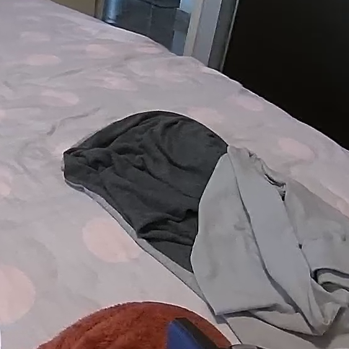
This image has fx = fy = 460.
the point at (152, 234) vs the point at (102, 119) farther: The point at (102, 119).
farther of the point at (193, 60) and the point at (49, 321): The point at (193, 60).
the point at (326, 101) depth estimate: 71 inches.
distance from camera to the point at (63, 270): 18 inches.
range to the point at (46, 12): 49 inches.
